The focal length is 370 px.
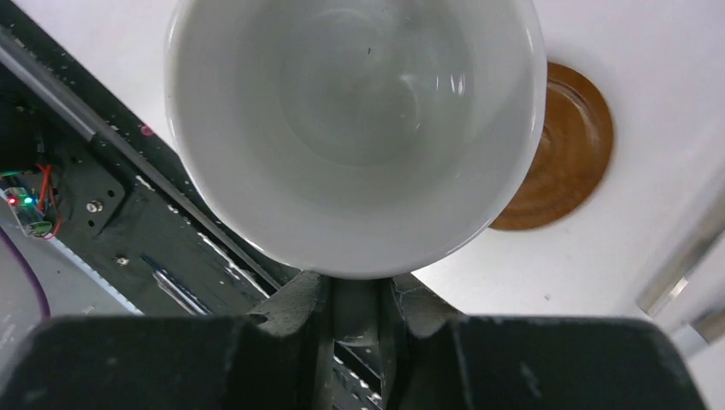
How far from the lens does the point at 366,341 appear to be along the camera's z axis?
0.376 ft

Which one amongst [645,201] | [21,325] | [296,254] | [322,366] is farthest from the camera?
[21,325]

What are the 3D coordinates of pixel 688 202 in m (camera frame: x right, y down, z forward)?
(0.209, -0.003, 0.233)

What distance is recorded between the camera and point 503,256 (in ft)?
0.88

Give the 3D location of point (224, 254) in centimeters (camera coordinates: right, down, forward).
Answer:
(-11.6, 4.1, 31.5)

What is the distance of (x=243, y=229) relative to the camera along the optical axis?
99 mm

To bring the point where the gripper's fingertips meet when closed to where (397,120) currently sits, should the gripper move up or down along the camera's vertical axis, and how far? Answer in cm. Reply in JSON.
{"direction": "up", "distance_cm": 4.9}

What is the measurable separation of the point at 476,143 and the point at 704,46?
0.20 m

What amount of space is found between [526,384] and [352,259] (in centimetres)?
7.4

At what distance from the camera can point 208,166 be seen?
9.8 cm

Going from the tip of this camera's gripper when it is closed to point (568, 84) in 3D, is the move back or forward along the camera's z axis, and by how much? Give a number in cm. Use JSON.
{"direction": "forward", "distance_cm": 6.8}

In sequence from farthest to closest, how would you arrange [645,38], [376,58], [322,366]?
[645,38], [376,58], [322,366]

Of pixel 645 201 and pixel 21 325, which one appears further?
pixel 21 325

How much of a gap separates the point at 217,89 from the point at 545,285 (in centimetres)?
25.9

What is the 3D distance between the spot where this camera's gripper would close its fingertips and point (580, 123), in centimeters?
16.8

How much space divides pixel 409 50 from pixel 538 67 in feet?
0.17

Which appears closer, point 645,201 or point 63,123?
point 645,201

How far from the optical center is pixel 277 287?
12.72 inches

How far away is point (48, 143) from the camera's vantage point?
30.1cm

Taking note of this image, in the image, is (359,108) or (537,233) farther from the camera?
(537,233)

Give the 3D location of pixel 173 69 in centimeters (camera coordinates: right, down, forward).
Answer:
(-4.4, -3.2, 8.6)

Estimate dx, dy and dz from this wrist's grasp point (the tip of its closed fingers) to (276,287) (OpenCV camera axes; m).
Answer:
(-0.072, 0.054, 0.173)

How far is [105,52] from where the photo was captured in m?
0.28

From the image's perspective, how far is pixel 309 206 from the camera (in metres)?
0.12

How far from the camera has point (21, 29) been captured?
29.0 centimetres

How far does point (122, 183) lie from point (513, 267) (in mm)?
318
